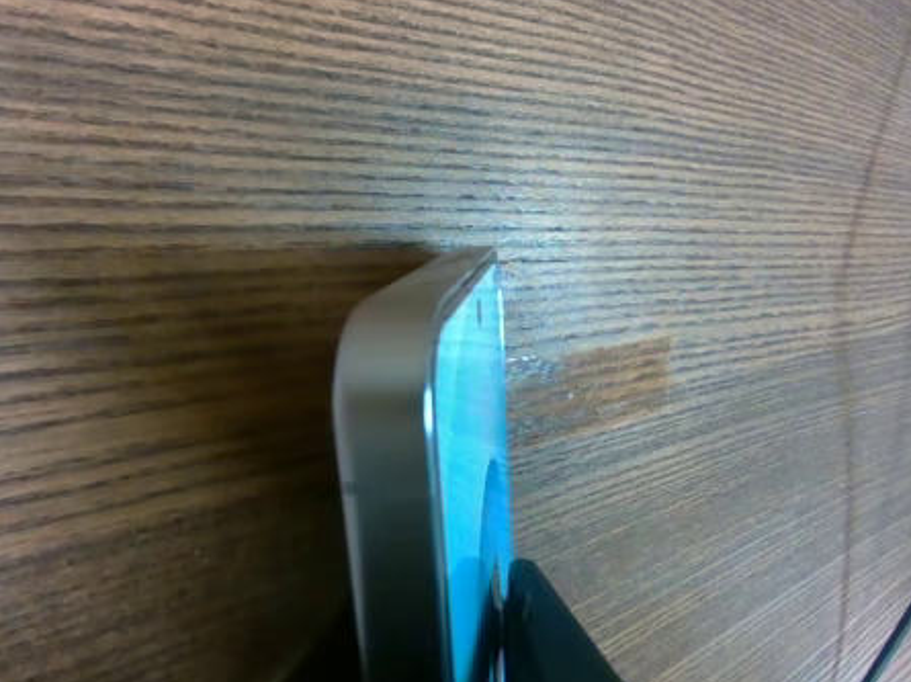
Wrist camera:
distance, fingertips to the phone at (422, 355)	2.0 inches
